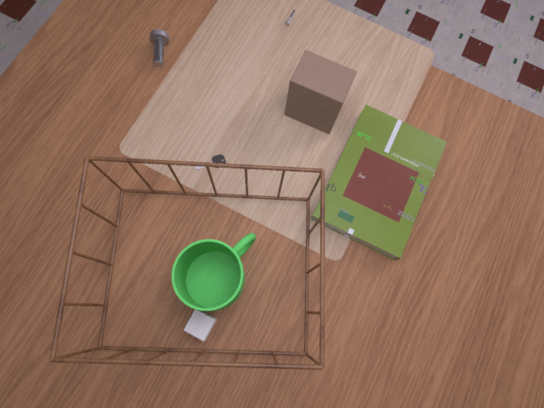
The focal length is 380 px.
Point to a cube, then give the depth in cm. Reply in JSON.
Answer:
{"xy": [200, 324], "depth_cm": 49.2}

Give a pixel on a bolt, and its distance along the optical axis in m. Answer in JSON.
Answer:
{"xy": [158, 45], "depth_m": 0.611}

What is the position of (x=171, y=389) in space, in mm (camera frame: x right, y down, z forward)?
(-132, 244, 497)

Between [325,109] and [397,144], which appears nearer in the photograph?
[325,109]

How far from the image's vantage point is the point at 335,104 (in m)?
0.524

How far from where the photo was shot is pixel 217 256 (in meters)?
0.543

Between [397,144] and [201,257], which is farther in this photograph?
[397,144]

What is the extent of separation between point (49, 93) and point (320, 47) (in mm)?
445

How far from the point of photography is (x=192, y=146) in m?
0.591

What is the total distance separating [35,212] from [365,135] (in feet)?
1.641

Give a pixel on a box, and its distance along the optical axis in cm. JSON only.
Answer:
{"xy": [318, 91], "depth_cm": 51.7}

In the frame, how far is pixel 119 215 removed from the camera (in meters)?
0.551

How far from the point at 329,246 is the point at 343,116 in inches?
8.50

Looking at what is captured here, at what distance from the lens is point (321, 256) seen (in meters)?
0.424

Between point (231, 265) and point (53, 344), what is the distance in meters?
0.233

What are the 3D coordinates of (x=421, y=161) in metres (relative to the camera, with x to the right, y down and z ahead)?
(0.228, -0.065, 0.577)

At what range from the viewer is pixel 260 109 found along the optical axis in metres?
0.614

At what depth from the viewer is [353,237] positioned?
21.93 inches

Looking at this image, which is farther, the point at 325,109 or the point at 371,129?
the point at 371,129

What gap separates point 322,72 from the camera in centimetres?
52.6

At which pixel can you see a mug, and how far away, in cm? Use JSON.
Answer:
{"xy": [210, 273], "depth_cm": 53.6}
